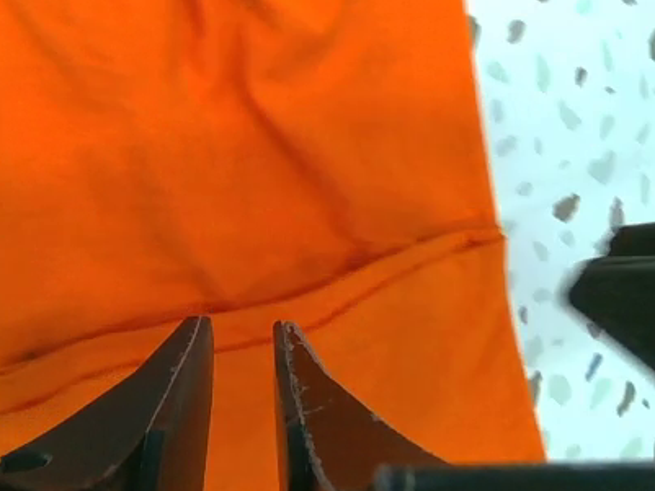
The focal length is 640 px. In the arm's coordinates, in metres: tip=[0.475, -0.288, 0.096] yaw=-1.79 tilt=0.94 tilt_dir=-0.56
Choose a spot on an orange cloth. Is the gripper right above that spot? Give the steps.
Orange cloth: at (185, 43)
Where the gripper would land: (158, 304)
Error right in the picture ≈ 0.007 m
Error up in the picture ≈ 0.088 m
Picture right, in the arm's axes = (cos(yaw), sin(yaw)) = (cos(-1.79), sin(-1.79)) = (-0.217, -0.976)
Picture up, in the arm's axes = (-sin(yaw), cos(yaw)) = (0.976, -0.217)
Move = error right × picture right + error up × picture up = 0.007 × (-0.217, -0.976) + 0.088 × (0.976, -0.217) = (0.084, -0.026) m
Target = tip + move = (0.475, -0.288) + (0.084, -0.026) = (0.559, -0.314) m
Distance to move = √(0.084² + (-0.026)²) = 0.088 m
Lined up (within 0.02 m)? 0.088 ≥ 0.02, so no
